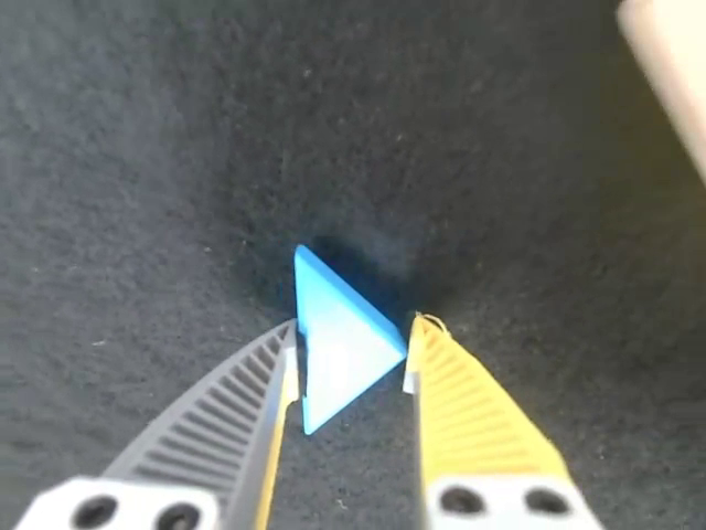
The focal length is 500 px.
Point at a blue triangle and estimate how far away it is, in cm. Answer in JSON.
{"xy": [334, 343], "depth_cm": 11.3}
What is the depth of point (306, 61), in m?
0.092
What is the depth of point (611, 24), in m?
0.089
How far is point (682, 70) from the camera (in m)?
0.090
